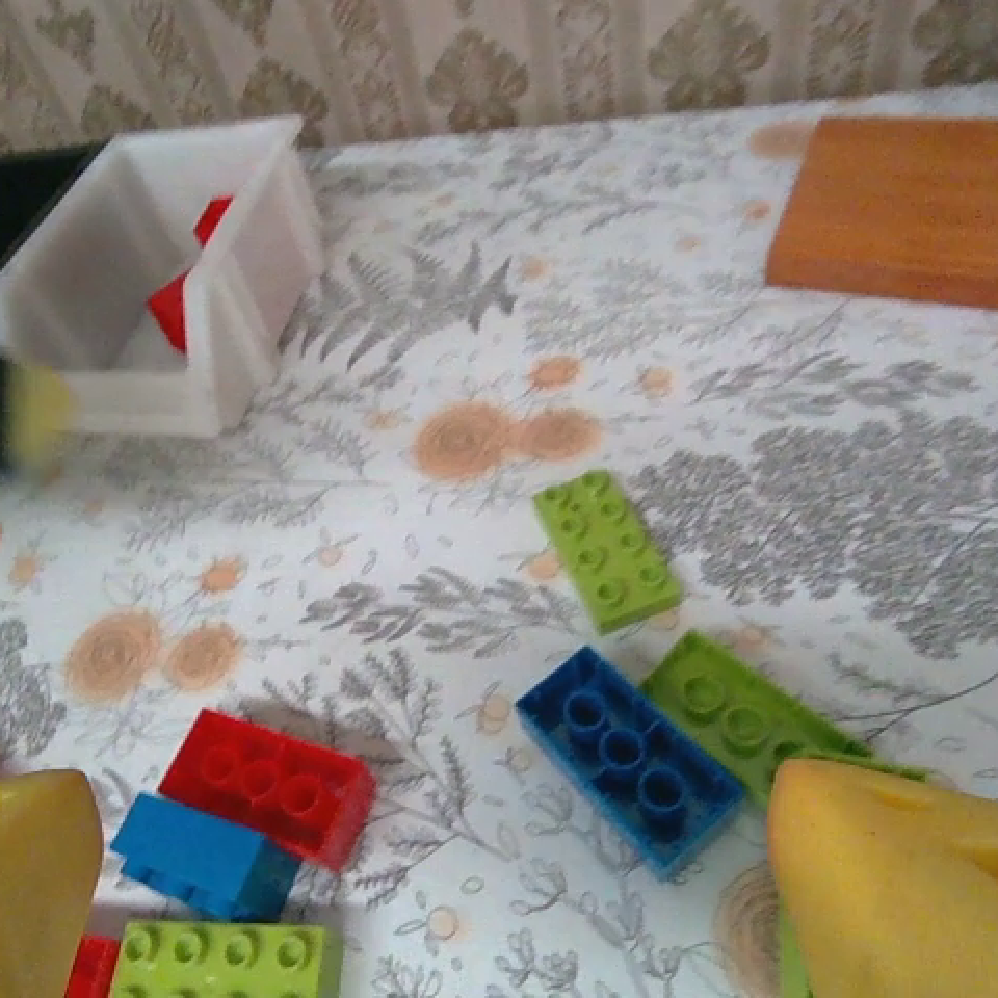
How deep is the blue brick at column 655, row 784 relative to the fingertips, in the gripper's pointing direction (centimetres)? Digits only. 11
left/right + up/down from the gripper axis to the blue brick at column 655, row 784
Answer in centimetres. right: 7 / down: 10
